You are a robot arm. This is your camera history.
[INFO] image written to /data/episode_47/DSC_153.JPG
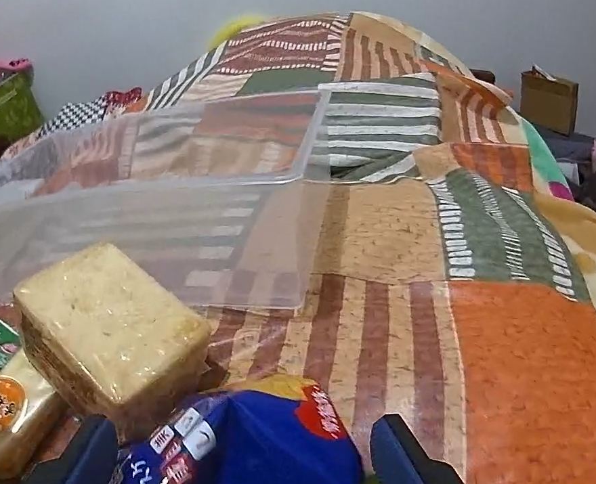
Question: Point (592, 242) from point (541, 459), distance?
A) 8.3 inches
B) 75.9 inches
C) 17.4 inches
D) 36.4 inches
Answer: A) 8.3 inches

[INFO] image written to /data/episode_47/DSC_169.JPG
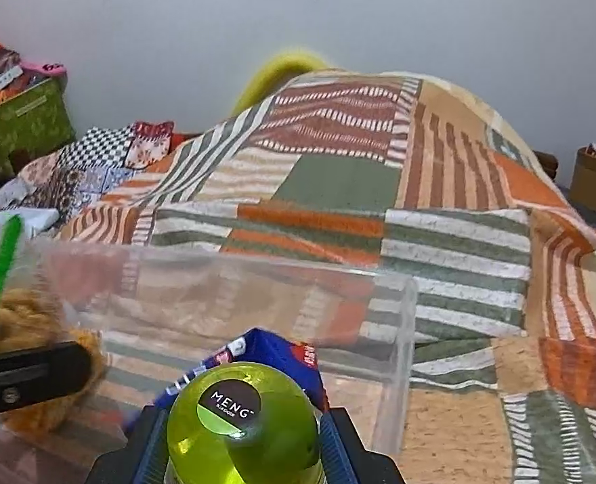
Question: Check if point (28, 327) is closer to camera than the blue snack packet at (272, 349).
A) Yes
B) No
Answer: A) Yes

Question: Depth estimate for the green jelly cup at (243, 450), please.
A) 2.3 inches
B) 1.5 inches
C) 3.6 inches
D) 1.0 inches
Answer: C) 3.6 inches

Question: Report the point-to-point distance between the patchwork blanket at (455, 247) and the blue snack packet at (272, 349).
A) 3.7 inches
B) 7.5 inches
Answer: B) 7.5 inches

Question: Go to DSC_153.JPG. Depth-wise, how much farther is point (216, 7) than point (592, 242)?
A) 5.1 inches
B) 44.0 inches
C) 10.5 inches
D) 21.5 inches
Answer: B) 44.0 inches

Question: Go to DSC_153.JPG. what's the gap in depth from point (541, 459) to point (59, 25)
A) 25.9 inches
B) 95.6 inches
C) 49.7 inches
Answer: C) 49.7 inches

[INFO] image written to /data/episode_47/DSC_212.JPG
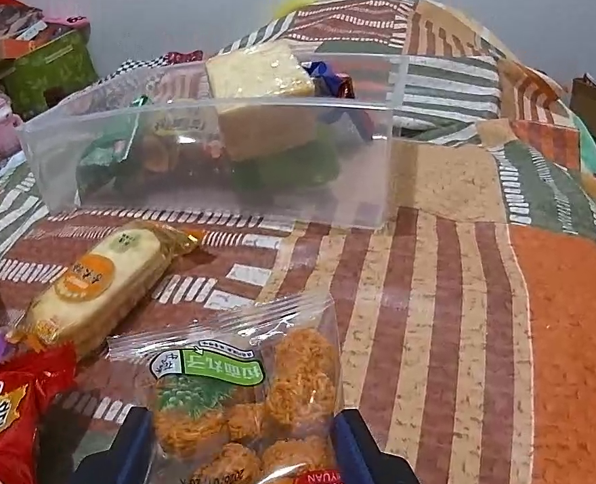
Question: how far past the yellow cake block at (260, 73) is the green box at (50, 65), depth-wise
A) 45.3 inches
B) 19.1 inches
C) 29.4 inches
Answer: A) 45.3 inches

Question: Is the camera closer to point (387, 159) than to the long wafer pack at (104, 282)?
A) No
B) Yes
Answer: A) No

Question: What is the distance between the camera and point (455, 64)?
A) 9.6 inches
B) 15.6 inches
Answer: B) 15.6 inches

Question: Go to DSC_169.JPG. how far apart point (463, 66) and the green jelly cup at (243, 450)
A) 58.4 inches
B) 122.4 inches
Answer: A) 58.4 inches

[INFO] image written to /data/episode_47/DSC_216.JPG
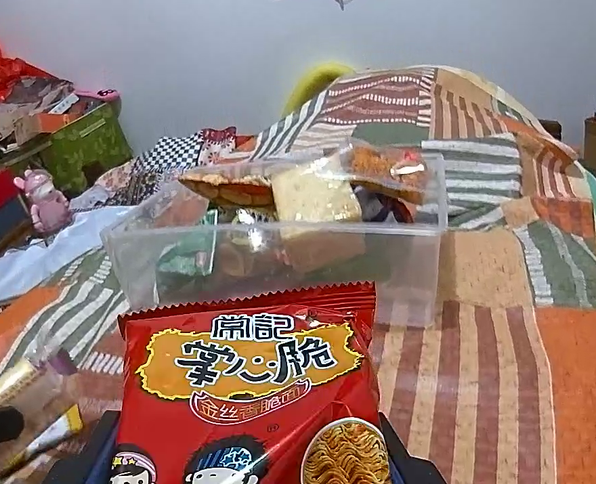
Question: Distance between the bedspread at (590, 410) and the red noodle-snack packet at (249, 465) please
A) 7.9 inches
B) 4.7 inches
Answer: A) 7.9 inches

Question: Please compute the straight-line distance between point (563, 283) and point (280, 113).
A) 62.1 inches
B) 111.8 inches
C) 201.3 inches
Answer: A) 62.1 inches

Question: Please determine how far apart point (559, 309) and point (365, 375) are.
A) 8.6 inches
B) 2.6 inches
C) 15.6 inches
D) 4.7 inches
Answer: A) 8.6 inches

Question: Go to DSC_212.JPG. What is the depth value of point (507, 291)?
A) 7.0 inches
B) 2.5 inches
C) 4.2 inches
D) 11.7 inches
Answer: A) 7.0 inches

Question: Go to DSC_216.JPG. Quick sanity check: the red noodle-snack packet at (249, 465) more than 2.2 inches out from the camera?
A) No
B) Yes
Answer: B) Yes

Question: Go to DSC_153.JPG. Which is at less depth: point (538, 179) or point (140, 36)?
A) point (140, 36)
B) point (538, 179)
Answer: B) point (538, 179)

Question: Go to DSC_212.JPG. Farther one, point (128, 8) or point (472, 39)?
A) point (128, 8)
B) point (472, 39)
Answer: A) point (128, 8)

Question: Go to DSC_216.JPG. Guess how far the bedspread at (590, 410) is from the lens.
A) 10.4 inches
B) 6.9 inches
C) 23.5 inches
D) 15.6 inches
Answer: B) 6.9 inches

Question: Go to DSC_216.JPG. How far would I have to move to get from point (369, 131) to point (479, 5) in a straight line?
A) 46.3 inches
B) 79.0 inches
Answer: A) 46.3 inches

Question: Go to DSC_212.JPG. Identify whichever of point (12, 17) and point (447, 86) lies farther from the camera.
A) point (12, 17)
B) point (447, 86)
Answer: A) point (12, 17)

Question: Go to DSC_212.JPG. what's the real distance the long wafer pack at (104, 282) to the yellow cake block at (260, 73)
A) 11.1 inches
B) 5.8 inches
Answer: B) 5.8 inches

